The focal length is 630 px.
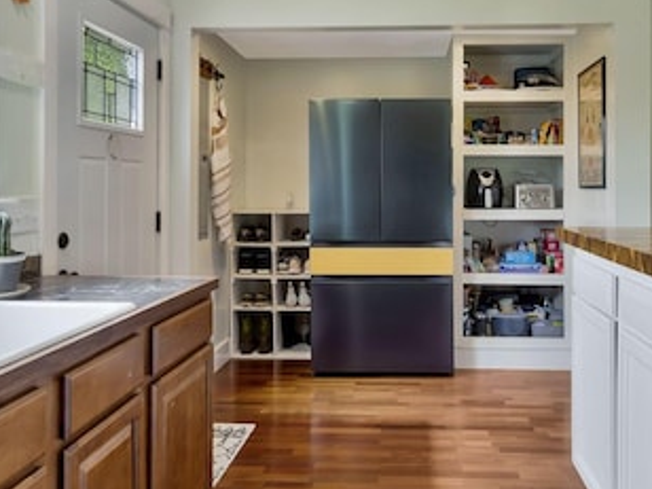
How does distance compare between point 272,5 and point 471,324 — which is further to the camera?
point 471,324

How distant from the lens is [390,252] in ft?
12.8

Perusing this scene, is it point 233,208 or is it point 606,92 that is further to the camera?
point 233,208

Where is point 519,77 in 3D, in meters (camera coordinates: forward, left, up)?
(4.01, -1.30, 1.12)

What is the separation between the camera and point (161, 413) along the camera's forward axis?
5.60 feet

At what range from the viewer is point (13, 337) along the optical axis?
1640 millimetres

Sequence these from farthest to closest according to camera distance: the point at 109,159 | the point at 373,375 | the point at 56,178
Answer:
the point at 373,375, the point at 109,159, the point at 56,178

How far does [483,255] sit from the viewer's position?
4224 millimetres

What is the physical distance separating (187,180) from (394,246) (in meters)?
1.31

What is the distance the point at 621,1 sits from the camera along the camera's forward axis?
2.99 metres

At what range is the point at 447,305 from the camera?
3840 mm

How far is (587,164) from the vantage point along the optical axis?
11.5ft

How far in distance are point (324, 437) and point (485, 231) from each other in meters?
1.98

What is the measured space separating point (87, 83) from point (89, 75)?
0.04 meters

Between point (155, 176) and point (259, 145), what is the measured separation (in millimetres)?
1744

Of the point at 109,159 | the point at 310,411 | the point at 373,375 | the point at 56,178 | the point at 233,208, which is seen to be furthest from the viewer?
the point at 233,208

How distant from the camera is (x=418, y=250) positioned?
3.86 m

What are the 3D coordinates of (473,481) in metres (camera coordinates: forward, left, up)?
(2.46, -0.58, -0.92)

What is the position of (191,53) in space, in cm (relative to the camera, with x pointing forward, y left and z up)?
(334, 69, 101)

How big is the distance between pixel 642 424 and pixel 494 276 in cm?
253

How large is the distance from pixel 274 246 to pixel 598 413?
9.20 feet

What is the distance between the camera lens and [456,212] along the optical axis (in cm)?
397
